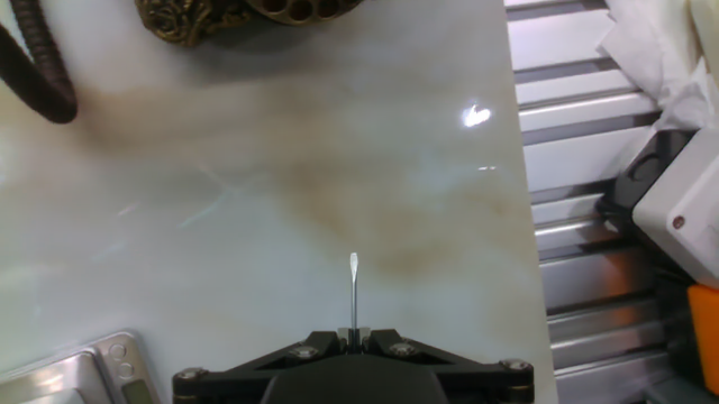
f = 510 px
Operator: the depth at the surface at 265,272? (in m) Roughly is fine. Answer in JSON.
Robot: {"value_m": 0.32}
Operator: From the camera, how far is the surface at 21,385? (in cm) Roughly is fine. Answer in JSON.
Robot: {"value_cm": 29}
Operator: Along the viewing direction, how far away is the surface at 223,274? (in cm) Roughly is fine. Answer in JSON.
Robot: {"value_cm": 32}
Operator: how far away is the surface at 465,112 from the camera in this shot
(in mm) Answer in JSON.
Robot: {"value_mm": 327}
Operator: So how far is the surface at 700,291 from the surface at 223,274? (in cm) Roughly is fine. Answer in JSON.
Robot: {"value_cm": 29}
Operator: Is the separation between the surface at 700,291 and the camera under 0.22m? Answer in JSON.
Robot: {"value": false}
